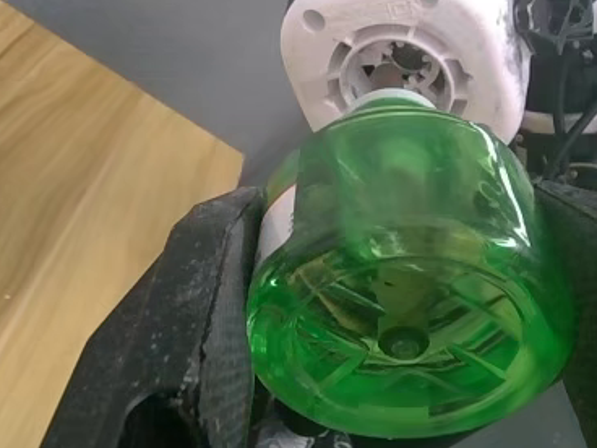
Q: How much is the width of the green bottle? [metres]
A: about 0.040 m
